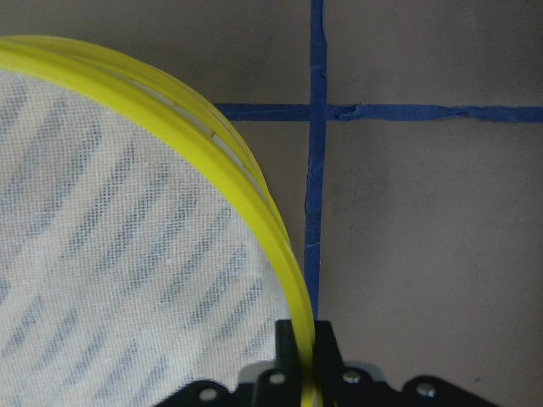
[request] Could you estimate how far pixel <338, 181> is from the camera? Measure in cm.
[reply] 24.5 cm.
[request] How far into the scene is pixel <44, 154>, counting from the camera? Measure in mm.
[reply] The depth is 142 mm.
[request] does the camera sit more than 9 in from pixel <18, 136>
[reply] No
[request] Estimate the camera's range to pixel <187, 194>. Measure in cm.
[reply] It's roughly 14.8 cm from the lens.
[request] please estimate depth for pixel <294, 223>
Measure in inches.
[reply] 9.8 in or so.
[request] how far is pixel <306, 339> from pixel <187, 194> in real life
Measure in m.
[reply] Looks like 0.067 m.
